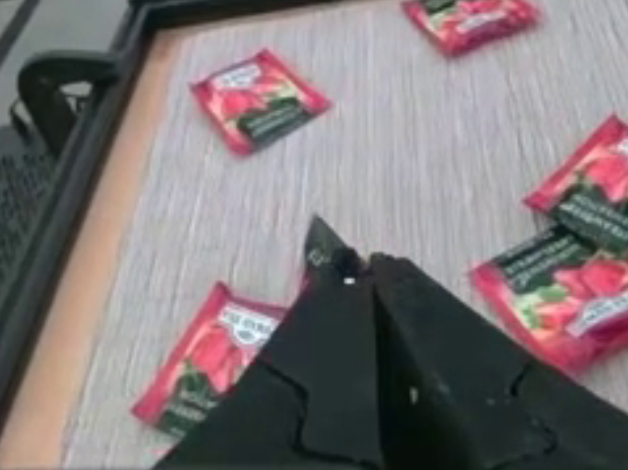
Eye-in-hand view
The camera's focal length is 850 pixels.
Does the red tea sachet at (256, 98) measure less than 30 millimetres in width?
No.
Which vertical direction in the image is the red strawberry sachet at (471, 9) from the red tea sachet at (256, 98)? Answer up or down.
Up.
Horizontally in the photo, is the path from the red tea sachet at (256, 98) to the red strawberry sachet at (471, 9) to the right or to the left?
Right.
